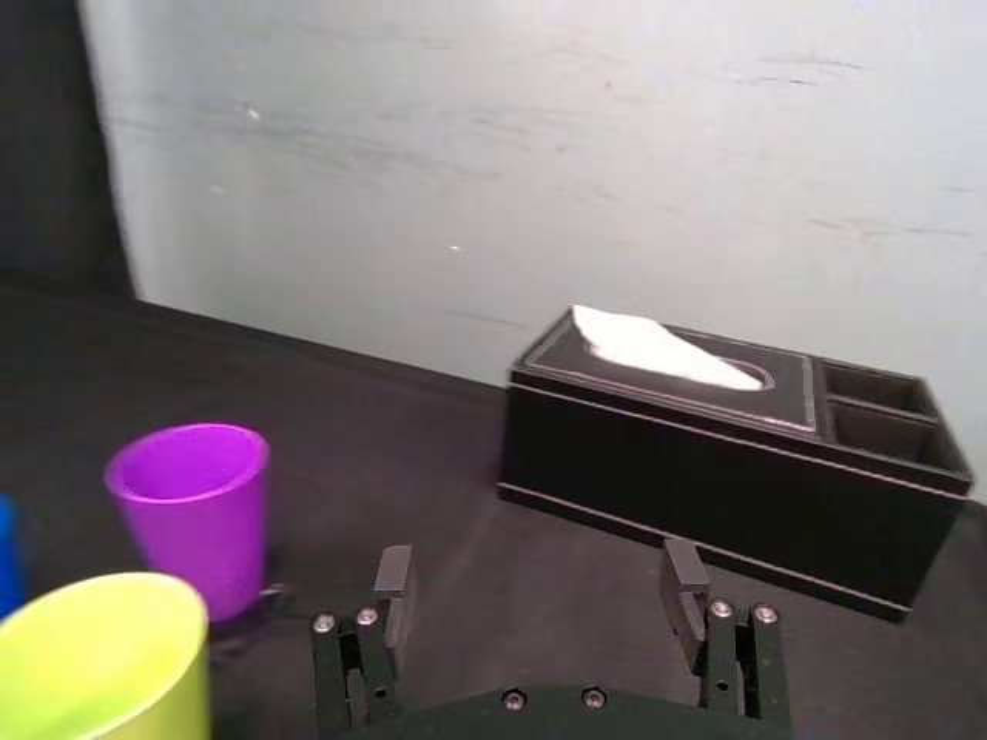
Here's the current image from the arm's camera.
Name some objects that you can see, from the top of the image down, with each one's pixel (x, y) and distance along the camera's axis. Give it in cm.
- white tissue: [629, 341], 37.4 cm
- black tissue box: [832, 480], 30.4 cm
- purple cup: [192, 498], 25.1 cm
- blue cup: [11, 585], 24.2 cm
- yellow cup: [119, 655], 21.7 cm

